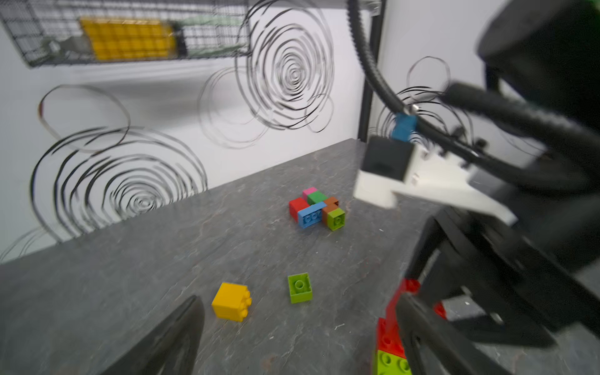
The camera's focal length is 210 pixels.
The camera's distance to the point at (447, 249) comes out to 14.1cm.
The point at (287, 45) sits 56.9cm from the camera.
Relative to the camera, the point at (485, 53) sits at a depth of 11.2cm.
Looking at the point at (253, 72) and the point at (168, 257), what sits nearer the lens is the point at (168, 257).
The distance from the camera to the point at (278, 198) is 51.3cm.
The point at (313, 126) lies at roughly 72.5cm from the camera.
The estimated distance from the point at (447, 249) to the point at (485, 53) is 11.0cm.
